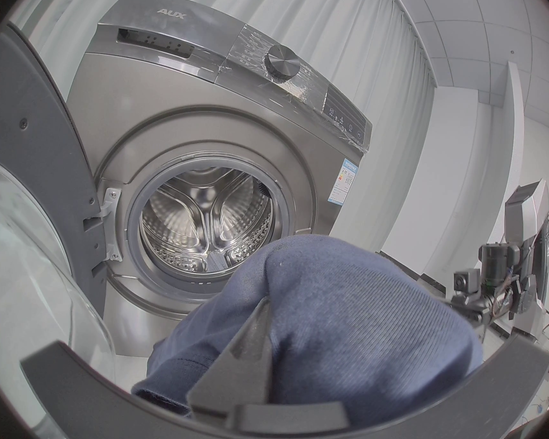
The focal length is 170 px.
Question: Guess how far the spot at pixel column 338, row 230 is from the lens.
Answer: ~1354 millimetres.

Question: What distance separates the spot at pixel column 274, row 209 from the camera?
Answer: ~355 millimetres.

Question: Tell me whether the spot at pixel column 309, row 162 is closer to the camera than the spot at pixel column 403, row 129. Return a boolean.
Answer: True

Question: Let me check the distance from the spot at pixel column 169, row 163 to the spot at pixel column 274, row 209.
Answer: ~218 millimetres.

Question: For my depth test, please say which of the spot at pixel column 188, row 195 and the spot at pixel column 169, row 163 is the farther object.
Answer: The spot at pixel column 188, row 195.

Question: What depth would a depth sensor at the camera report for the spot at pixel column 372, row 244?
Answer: ~1876 millimetres.

